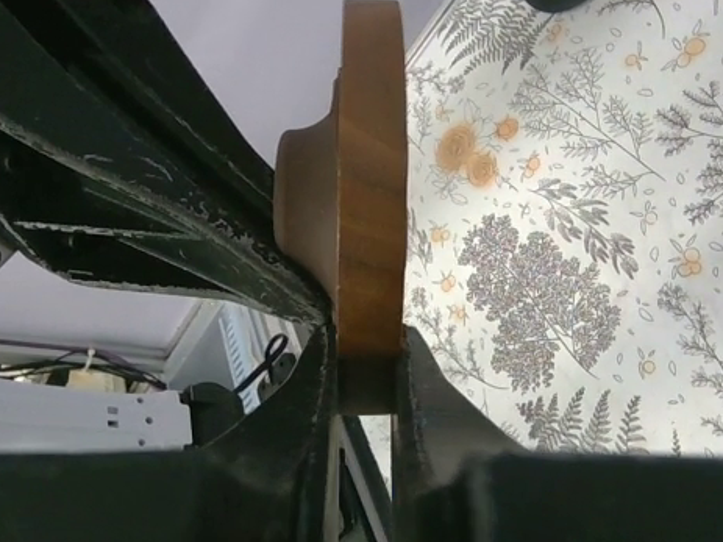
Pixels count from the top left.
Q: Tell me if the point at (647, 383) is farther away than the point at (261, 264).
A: Yep
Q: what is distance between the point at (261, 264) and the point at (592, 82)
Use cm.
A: About 38.5 centimetres, straight-line.
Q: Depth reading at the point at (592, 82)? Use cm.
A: 43.9 centimetres.
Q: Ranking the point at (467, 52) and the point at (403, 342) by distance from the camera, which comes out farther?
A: The point at (467, 52), by depth.
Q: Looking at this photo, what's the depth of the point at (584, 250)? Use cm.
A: It's roughly 41.8 centimetres from the lens.
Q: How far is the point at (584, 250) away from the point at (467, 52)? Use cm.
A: ~23.1 centimetres
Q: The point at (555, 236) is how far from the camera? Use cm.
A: 43.9 centimetres from the camera.
